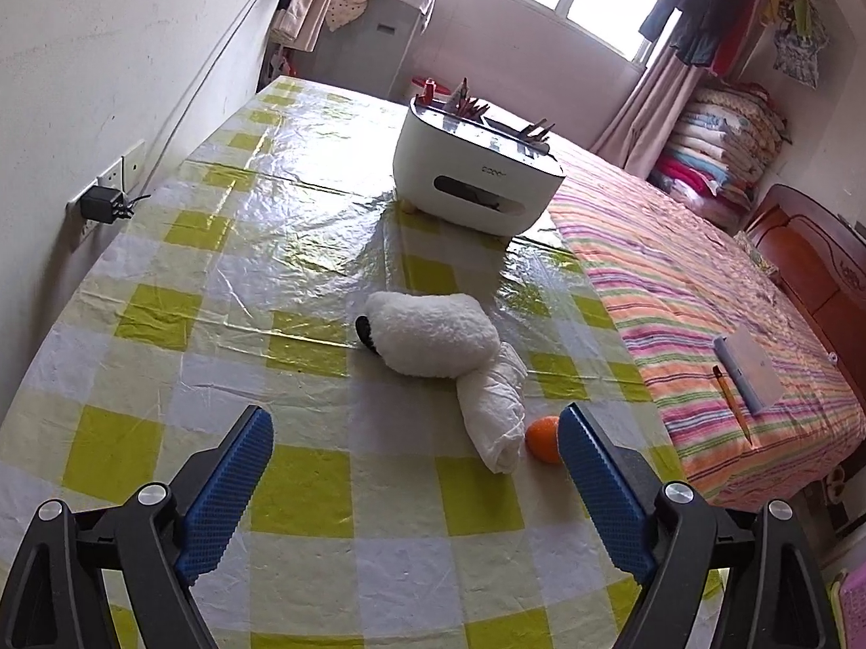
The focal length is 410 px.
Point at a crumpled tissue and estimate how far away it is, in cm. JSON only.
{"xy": [493, 408], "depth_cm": 26.4}
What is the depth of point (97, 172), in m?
0.480
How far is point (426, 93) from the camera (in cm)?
47.0
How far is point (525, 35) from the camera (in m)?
2.126
